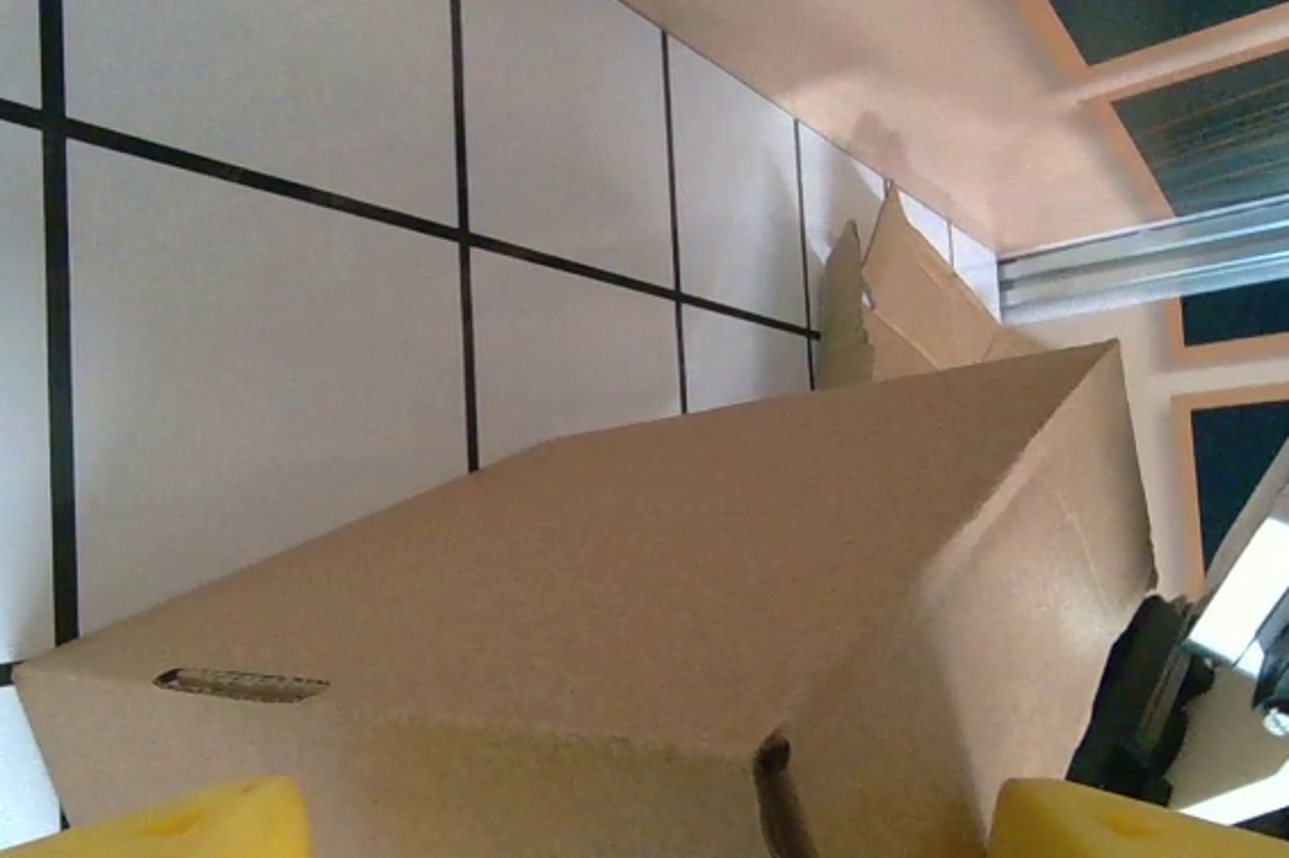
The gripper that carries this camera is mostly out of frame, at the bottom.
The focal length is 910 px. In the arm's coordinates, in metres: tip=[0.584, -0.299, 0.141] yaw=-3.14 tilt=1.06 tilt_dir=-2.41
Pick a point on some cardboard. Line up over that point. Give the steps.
Cardboard: at (676, 701)
Where the gripper would land: (643, 817)
Gap right in the image ≈ -0.010 m, after correcting for the viewing angle (in raw pixels, the point is right of the landing spot)
Gap up in the image ≈ 0.013 m
Image right, in the arm's axes = (cos(yaw), sin(yaw)) = (cos(-3.14), sin(-3.14)) = (-1.000, -0.002)
Image up, in the arm's axes = (-sin(yaw), cos(yaw)) = (0.002, -1.000)
Move = gap right × image right + gap up × image up = -0.010 × (-1.000, -0.002) + 0.013 × (0.002, -1.000) = (0.010, -0.013) m
Goal = tip + move = (0.584, -0.299) + (0.010, -0.013) = (0.594, -0.312) m
Distance to move = √(0.010² + (-0.013)²) = 0.016 m
Lined up before the move (within 0.02 m)? 0.016 < 0.02, so yes
